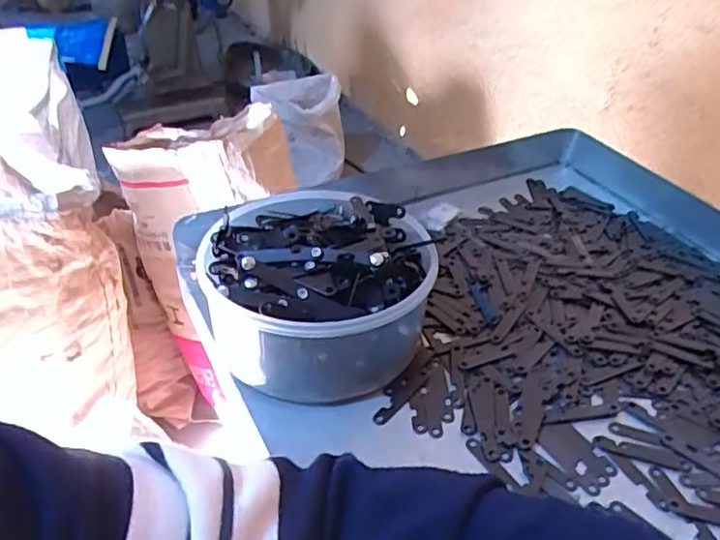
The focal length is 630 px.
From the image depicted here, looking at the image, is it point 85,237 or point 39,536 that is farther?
point 85,237

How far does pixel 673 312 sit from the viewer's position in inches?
17.81

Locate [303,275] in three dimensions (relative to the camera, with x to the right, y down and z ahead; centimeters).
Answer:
(-3.4, 0.3, 37.7)

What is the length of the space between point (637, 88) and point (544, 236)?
1.16m

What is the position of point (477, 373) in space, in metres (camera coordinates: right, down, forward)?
(0.076, 0.067, 0.407)

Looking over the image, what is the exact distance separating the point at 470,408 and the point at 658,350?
0.14 metres

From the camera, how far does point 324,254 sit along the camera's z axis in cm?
37.8

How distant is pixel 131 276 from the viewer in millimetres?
1381

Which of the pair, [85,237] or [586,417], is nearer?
[586,417]

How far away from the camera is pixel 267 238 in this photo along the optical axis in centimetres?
41.1

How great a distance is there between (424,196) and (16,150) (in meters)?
0.99

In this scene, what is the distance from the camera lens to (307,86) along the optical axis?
2.63 m

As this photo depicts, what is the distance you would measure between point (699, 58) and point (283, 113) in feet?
4.82

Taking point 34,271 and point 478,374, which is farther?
point 34,271

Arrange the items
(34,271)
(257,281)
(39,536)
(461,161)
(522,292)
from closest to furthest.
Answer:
1. (39,536)
2. (257,281)
3. (522,292)
4. (461,161)
5. (34,271)

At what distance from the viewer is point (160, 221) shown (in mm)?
1216

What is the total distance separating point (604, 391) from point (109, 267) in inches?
37.12

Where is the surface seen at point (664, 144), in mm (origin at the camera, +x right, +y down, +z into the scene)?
(710, -292, 1470)

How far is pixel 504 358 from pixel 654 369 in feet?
0.31

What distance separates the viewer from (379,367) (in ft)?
1.29

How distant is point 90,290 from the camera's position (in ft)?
3.57

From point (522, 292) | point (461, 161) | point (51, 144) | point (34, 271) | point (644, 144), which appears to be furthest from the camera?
point (644, 144)

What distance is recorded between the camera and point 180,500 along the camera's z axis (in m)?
0.21
